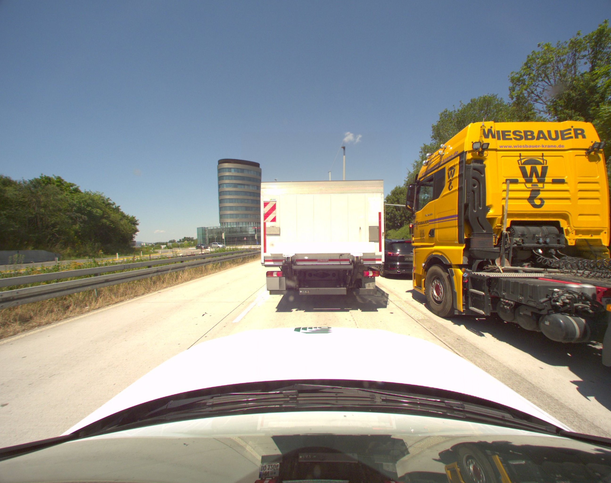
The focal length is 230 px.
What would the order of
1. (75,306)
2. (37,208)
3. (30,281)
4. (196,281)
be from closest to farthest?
(30,281) → (75,306) → (196,281) → (37,208)

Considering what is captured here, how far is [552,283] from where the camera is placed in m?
2.87

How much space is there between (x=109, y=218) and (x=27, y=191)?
1112cm

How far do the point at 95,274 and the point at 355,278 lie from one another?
704cm

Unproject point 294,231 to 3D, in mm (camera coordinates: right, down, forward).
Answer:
(-345, -177, 4980)

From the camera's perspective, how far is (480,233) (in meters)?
3.94

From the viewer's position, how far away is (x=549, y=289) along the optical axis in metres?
2.77

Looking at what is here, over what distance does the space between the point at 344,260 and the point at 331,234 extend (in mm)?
676

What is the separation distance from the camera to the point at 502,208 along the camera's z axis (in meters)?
3.96

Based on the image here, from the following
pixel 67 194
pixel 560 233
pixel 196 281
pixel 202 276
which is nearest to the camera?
pixel 560 233

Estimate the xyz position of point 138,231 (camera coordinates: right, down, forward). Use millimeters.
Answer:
(-46308, -2210, 61810)

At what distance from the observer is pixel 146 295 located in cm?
674

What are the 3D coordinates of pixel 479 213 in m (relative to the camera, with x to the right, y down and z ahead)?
(2.95, -0.46, 3.97)

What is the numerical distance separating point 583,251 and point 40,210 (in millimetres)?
36780

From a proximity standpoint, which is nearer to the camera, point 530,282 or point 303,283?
point 530,282

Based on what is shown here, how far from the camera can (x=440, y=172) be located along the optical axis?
471cm

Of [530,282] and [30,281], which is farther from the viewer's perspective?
[30,281]

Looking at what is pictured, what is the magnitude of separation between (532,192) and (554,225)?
700 millimetres

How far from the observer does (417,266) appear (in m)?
5.58

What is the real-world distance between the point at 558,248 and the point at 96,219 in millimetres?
40800

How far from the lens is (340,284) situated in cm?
520

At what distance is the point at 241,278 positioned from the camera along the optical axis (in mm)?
9829
